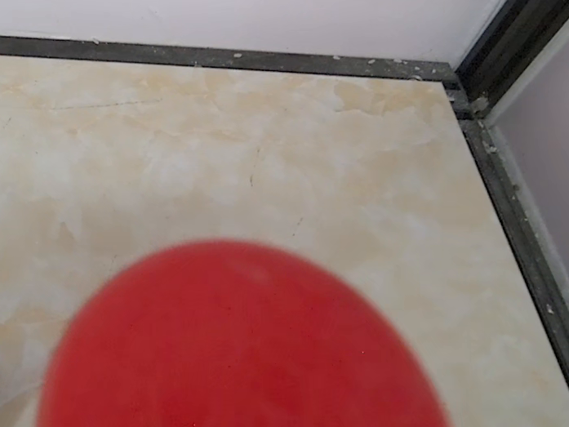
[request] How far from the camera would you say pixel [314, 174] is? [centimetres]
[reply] 37.0 centimetres
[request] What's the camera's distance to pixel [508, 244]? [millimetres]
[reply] 386 millimetres
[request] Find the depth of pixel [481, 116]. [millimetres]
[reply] 502 millimetres
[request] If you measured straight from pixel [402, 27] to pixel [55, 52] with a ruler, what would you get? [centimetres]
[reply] 26.4 centimetres
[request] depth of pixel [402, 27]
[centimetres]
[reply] 46.2 centimetres
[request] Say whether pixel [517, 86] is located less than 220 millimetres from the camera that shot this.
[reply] no
